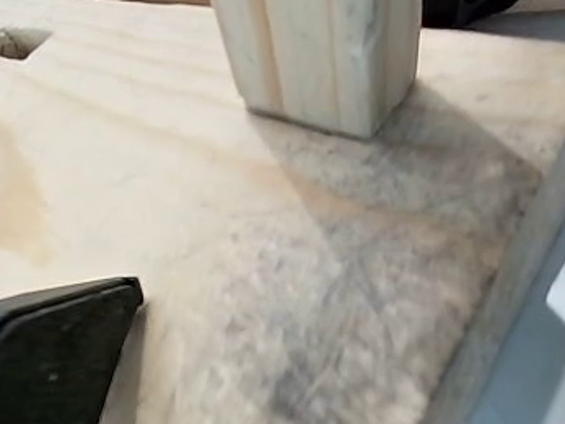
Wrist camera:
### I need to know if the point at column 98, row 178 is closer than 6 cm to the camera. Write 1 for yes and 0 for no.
0

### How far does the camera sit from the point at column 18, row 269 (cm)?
12 cm

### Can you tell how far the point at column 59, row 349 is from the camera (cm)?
8 cm

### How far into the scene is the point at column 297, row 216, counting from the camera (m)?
0.09 m

